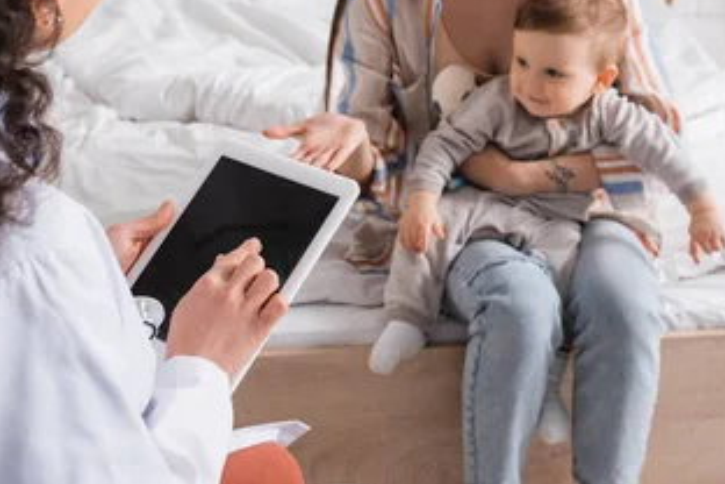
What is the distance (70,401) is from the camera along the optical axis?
784mm

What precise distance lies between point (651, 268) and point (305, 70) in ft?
2.56

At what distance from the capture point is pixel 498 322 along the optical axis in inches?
56.3

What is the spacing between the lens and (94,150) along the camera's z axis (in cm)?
182

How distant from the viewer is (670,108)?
62.6 inches

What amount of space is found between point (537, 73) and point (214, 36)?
95 cm

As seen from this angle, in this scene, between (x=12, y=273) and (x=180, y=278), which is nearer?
(x=12, y=273)

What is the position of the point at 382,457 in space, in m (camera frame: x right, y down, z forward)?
(0.03, 0.28, 1.61)

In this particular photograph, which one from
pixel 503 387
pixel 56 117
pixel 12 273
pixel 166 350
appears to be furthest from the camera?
pixel 56 117

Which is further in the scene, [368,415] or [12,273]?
[368,415]

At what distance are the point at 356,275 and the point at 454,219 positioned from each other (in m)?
0.16

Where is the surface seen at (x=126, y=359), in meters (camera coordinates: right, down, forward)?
(-0.16, 0.08, 0.85)

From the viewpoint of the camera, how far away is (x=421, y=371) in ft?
5.06

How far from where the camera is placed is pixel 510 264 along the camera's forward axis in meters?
1.48

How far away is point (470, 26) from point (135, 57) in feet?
2.28

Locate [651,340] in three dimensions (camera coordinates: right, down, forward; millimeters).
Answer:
(337, 114, 1446)

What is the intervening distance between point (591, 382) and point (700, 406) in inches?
8.5

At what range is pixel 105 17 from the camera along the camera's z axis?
88.6 inches

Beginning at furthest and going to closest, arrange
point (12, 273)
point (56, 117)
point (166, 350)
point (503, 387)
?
point (56, 117), point (503, 387), point (166, 350), point (12, 273)

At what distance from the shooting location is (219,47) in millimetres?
2185

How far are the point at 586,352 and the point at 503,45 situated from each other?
1.42ft

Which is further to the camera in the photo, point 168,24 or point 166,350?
point 168,24

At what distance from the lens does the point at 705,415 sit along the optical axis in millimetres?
1597
